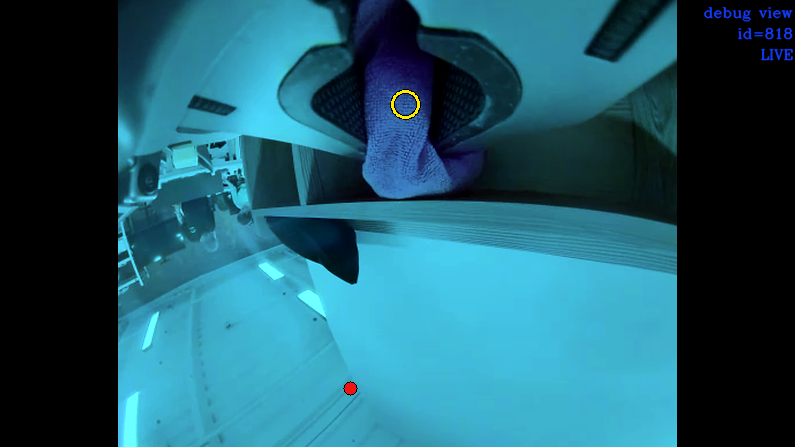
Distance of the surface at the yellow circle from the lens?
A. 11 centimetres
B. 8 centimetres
B. 8 centimetres
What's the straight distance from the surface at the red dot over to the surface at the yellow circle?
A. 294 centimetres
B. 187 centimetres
B. 187 centimetres
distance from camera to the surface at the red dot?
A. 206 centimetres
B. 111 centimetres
B. 111 centimetres
